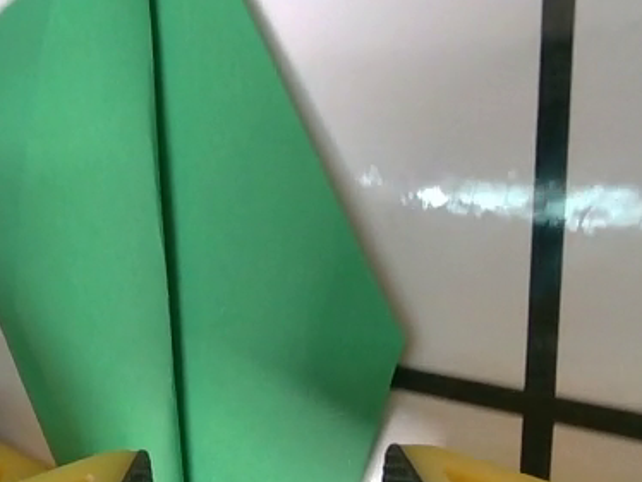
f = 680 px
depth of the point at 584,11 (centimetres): 8.6
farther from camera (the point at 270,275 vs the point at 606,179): point at 270,275
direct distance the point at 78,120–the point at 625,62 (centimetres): 9.2
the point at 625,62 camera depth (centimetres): 8.4
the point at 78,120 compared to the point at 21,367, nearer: point at 78,120
